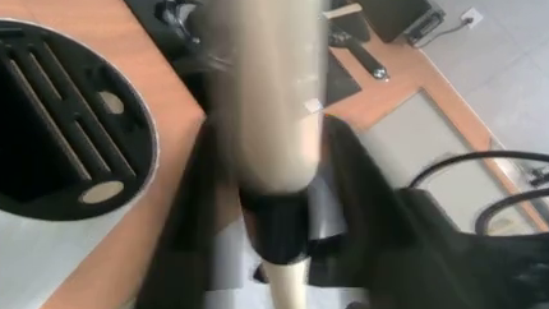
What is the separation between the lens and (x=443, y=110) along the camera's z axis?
1717 mm

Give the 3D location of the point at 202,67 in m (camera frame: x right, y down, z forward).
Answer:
(-0.136, -0.164, 0.775)

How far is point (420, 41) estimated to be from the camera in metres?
1.984

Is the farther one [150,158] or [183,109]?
[183,109]

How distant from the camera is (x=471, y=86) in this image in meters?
1.965

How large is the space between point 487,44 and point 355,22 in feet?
3.841

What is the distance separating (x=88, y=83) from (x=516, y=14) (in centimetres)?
203.6

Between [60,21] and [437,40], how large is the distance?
180.9cm

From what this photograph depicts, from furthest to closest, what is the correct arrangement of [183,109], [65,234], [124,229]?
[183,109]
[124,229]
[65,234]

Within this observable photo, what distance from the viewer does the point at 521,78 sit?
187.3 cm

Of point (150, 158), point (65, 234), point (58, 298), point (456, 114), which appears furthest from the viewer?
point (456, 114)

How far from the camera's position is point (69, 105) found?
0.783ft

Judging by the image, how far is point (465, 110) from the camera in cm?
195.9

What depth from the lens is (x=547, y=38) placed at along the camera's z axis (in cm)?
181.0

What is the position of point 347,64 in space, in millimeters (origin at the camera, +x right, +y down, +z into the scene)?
(216, -268, 1255)

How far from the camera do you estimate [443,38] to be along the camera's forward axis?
6.510 ft

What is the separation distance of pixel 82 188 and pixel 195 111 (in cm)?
47.5

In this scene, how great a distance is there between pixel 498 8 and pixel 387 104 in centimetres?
92.8

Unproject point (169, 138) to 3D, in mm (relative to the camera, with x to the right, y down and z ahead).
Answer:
(-153, -23, 595)

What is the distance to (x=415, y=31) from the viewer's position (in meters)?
1.789

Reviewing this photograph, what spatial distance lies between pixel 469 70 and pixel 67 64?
2009 millimetres

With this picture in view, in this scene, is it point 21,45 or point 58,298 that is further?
point 58,298

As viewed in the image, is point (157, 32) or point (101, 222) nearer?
point (101, 222)
